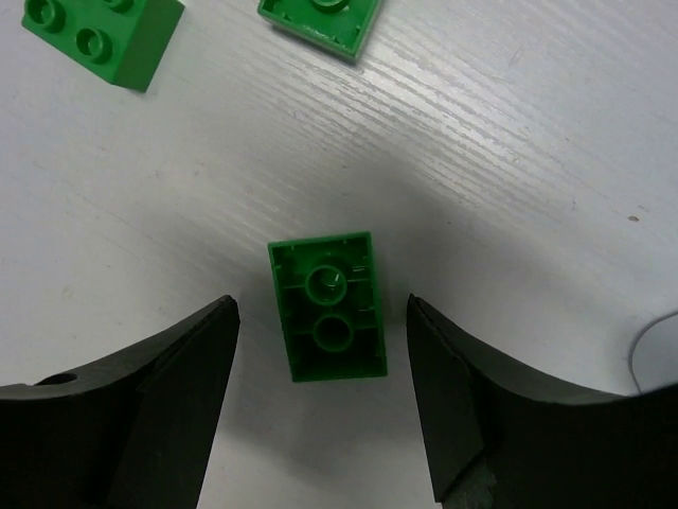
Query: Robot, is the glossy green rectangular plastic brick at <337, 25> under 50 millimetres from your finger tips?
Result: Nope.
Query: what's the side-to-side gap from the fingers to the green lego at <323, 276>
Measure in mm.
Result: Right 1 millimetre.
